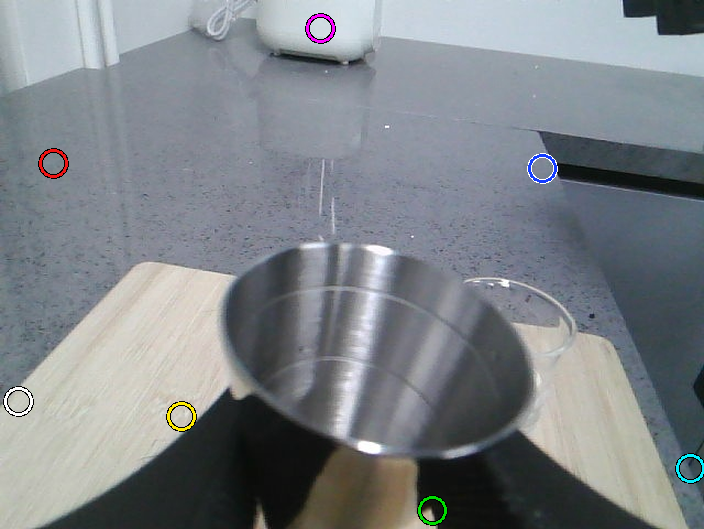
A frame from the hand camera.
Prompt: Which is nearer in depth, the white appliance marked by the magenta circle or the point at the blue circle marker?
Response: the point at the blue circle marker

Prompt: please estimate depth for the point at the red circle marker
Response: 47.4 cm

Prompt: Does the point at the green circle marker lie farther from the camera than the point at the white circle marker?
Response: no

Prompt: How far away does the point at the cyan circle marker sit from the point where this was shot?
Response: 25.7 cm

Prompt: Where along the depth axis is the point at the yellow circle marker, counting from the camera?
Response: 23.2 cm

